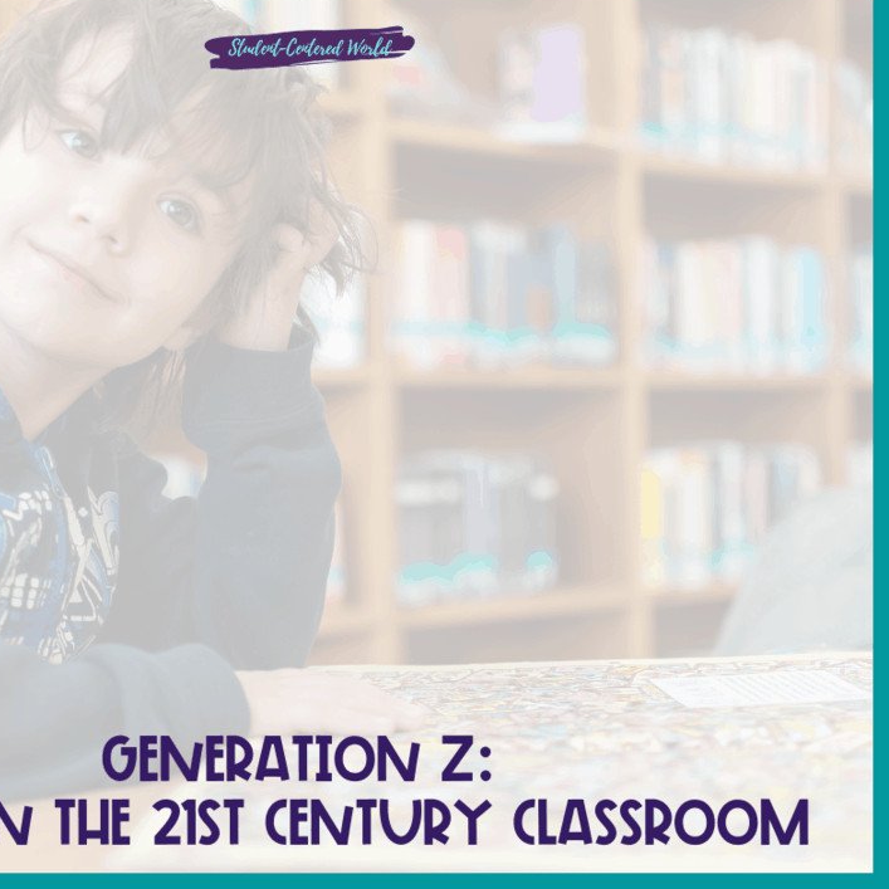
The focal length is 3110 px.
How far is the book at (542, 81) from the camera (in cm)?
442.1
